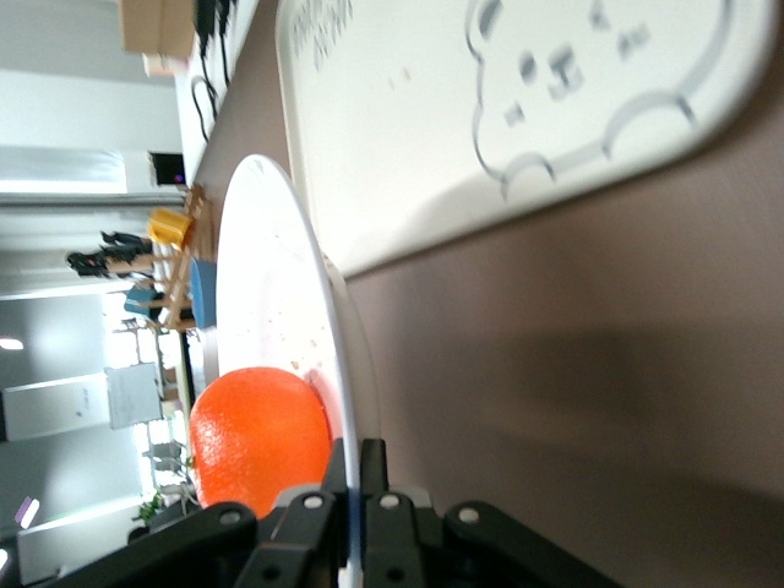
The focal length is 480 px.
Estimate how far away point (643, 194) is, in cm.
16.6
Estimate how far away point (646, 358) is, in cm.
17.2
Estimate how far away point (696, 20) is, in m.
0.141
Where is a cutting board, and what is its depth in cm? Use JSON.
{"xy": [445, 119], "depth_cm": 25.5}
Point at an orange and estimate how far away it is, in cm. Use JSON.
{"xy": [260, 428], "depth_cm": 19.3}
